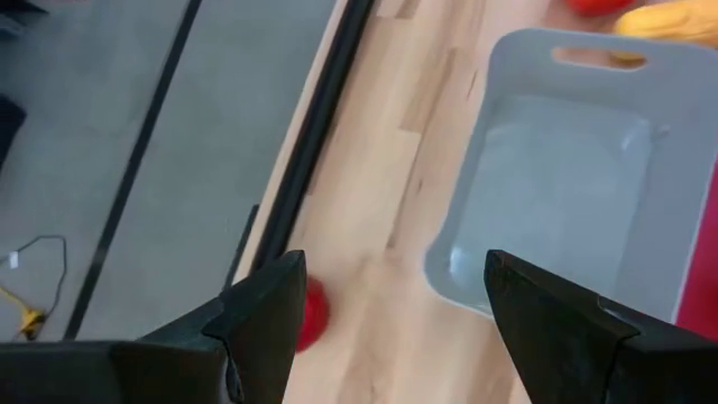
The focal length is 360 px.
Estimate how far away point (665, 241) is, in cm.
22.1
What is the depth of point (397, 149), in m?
0.341
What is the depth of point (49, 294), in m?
1.595
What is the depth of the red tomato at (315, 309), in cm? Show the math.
True size ≈ 5.1 cm
Opposite edges: (310, 344), (320, 282)
Size in the image = √((320 - 310)² + (344 - 282)²) = 63 px
Depth = focal length × true size / size in the image = 360 × 5.1 / 63 = 29.1 cm
